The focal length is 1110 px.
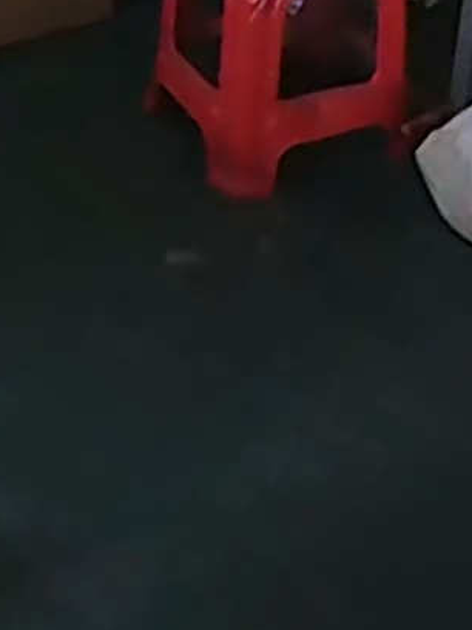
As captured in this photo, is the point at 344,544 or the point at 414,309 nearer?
the point at 344,544

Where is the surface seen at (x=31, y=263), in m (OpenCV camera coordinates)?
(-0.297, -0.076, 1.619)

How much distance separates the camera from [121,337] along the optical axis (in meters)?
1.590

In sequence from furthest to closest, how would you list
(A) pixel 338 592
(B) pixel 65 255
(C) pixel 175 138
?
(C) pixel 175 138 > (B) pixel 65 255 > (A) pixel 338 592

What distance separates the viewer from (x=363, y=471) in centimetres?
152.9

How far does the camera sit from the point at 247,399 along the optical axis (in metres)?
1.571

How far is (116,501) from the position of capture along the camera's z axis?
1510mm

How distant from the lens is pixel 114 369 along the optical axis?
1575 mm

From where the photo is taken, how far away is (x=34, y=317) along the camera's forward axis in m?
1.567

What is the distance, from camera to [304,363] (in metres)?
1.602

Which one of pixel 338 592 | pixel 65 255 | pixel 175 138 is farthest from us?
pixel 175 138

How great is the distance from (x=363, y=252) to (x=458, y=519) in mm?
442

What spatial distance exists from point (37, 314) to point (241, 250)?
325 millimetres

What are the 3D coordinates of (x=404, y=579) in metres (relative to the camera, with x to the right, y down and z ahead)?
(0.214, 0.331, 1.474)

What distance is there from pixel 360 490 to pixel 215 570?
216 mm

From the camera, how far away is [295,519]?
1519 millimetres

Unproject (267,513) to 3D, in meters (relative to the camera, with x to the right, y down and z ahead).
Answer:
(0.042, 0.258, 1.523)

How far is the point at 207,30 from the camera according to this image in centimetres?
190.7

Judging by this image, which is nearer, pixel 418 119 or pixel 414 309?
pixel 414 309

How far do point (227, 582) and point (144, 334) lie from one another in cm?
35.2

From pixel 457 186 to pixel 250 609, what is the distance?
0.664 meters

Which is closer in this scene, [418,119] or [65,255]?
[65,255]

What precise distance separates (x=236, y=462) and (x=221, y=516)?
0.074m
